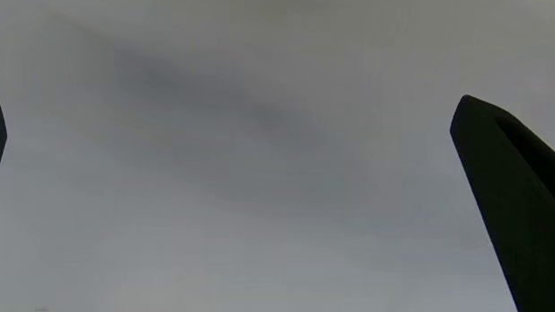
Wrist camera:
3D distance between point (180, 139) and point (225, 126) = 2.1 cm.
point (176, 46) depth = 23.5 cm.
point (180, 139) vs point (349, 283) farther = Point (349, 283).
